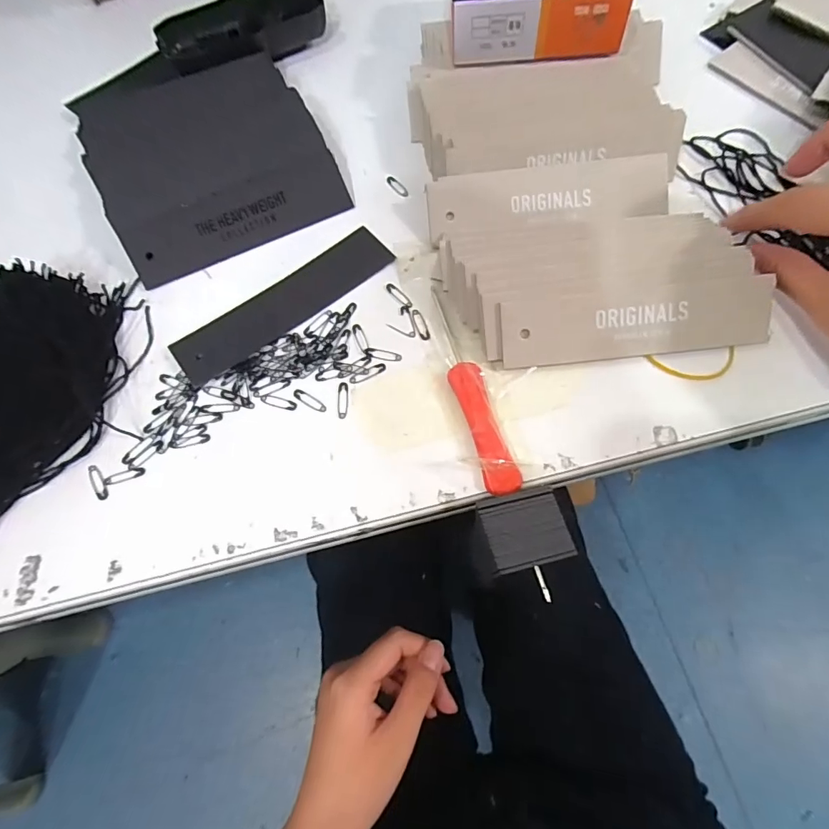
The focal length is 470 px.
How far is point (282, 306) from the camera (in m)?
0.25
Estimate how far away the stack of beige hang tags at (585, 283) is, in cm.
22.5
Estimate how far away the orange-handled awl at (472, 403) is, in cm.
22.3
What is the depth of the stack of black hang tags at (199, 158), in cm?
27.8
